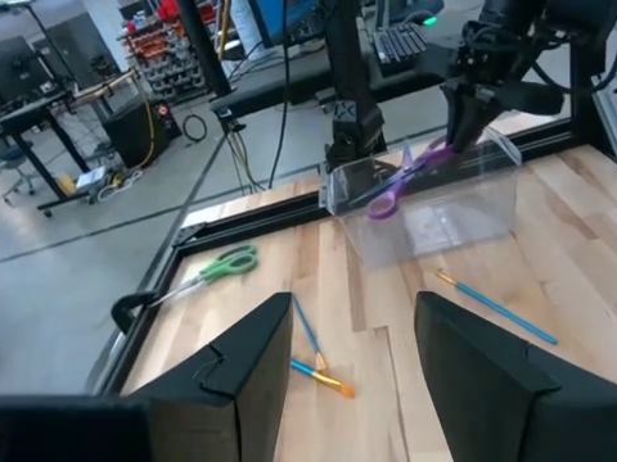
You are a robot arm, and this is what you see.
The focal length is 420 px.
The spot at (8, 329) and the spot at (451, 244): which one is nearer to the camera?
The spot at (451, 244).
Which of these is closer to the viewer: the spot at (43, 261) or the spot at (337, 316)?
The spot at (337, 316).
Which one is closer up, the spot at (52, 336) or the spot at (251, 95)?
The spot at (251, 95).
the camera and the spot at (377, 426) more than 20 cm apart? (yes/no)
Yes.
